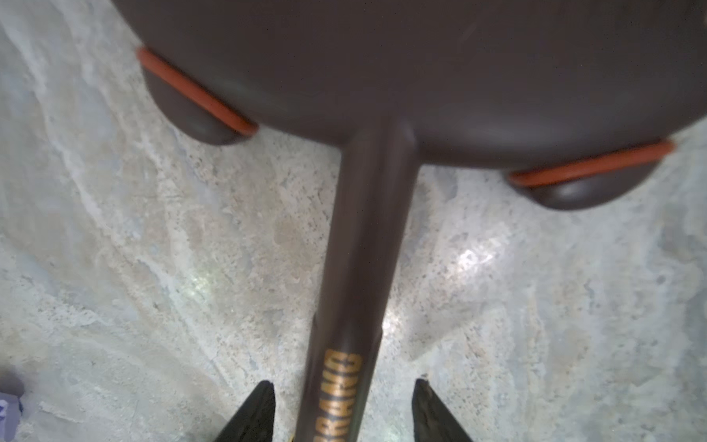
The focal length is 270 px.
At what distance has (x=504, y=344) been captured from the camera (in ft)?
0.32

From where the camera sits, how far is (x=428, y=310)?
3.71 inches

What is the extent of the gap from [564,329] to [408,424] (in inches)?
2.79

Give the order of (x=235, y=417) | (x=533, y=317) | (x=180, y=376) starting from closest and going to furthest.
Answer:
(x=235, y=417), (x=533, y=317), (x=180, y=376)

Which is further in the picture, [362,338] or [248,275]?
[248,275]

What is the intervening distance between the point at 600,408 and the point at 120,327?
19.9 cm

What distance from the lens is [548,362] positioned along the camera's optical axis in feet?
0.32

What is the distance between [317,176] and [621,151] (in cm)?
7.2

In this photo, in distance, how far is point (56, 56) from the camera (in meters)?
0.08

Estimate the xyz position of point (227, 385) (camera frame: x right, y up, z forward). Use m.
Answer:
(-0.058, -0.071, 0.113)

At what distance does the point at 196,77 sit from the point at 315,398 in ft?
0.29

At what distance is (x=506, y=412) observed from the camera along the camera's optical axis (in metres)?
0.11

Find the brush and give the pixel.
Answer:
(361, 276)

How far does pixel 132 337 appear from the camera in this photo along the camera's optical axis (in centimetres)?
10.8

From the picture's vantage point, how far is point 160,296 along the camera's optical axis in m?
0.10

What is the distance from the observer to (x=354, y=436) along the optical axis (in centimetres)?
8.3

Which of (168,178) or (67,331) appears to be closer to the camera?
(168,178)

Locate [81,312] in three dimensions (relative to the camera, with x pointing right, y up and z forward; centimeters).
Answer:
(-12.0, -3.7, 10.6)
